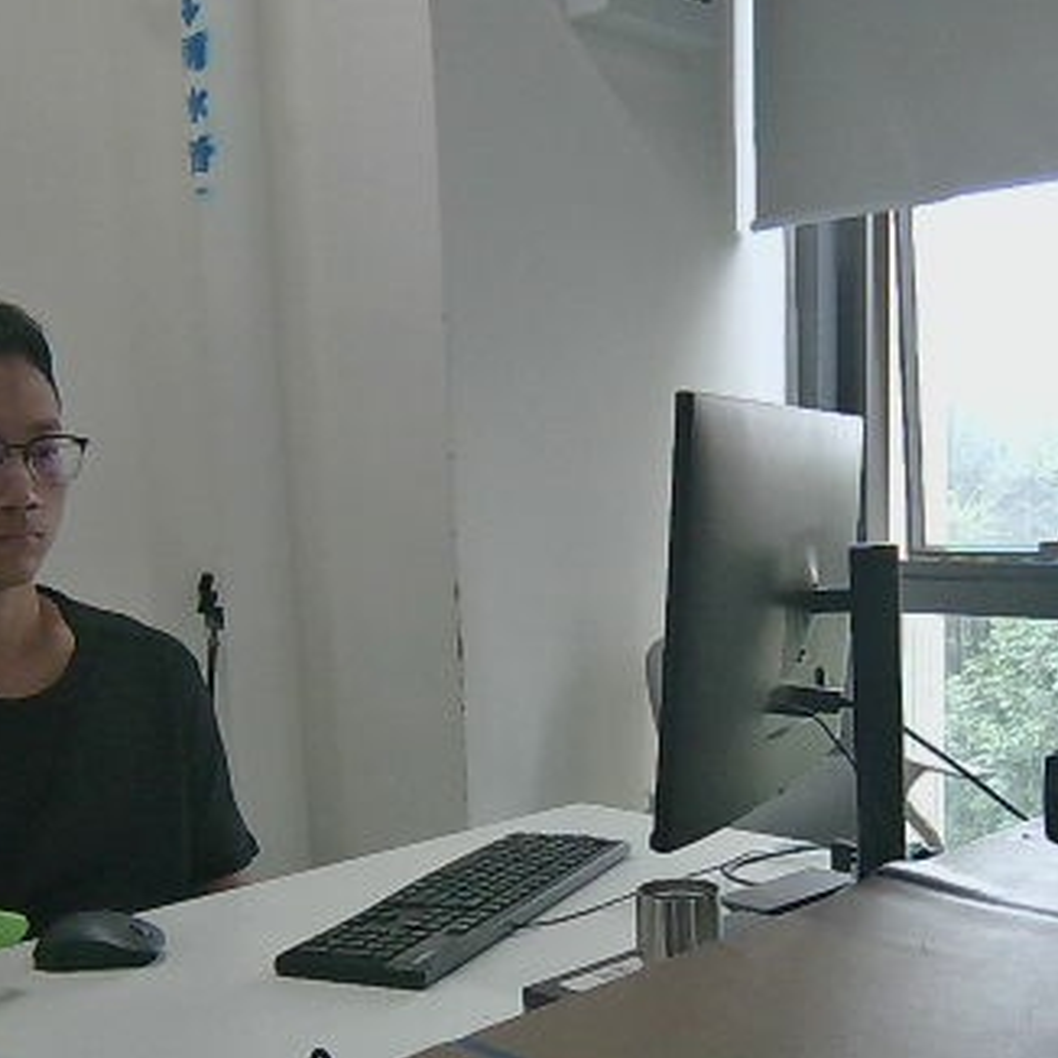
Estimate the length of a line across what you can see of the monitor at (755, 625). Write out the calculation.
Physical span ≈ 32.4 cm
Opposite edges: (739, 822), (774, 405)
Apparent span = √((774 − 739)² + (822 − 405)²) = 418 px
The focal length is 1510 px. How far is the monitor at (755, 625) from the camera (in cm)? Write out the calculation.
Distance from the camera = focal length × physical span ÷ apparent span = 1510 × 32.4 ÷ 418 = 117.0 cm
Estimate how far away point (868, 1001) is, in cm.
84.8
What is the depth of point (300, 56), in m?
2.47
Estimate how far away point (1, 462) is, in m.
1.36
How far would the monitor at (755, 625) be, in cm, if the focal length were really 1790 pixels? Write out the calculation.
Distance from the camera = focal length × physical span ÷ apparent span = 1790 × 32.4 ÷ 418 = 138.7 cm
